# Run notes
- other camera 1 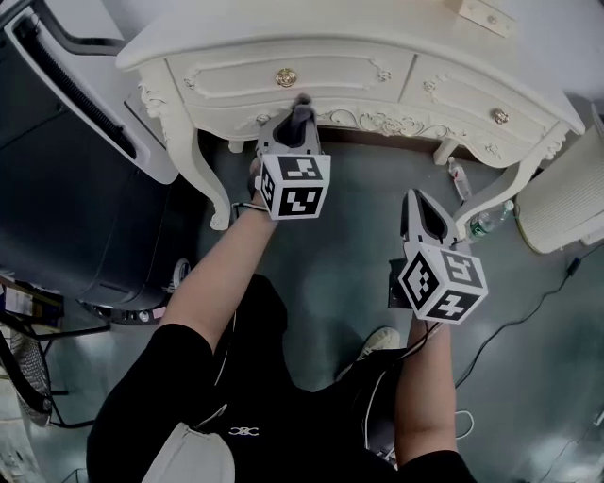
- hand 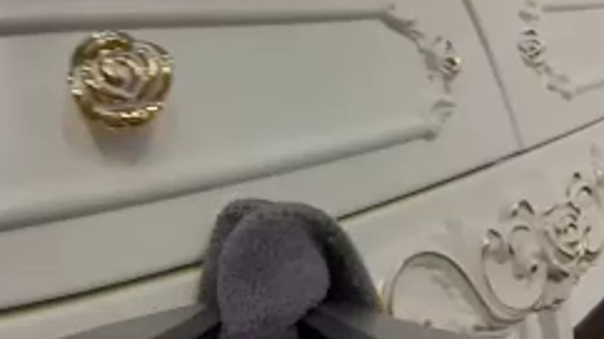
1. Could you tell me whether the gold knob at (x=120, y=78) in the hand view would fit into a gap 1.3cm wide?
Nope
